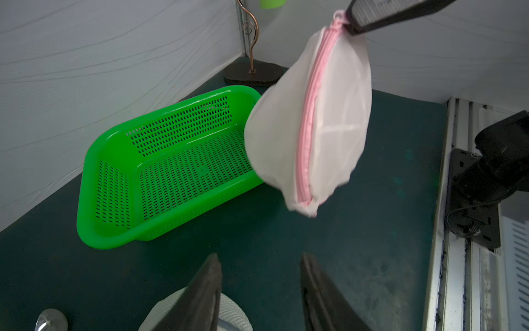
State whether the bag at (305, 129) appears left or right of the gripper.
right

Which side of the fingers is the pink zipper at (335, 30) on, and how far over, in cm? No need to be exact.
right 5

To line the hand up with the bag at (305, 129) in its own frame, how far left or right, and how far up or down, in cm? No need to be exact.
right 3, then up 5

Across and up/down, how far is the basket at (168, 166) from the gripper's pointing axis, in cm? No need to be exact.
left 22, then down 12

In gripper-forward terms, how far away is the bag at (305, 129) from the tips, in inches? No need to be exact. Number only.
2

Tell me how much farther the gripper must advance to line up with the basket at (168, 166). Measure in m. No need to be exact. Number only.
0.33

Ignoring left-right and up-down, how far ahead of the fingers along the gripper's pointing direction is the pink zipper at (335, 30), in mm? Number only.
85

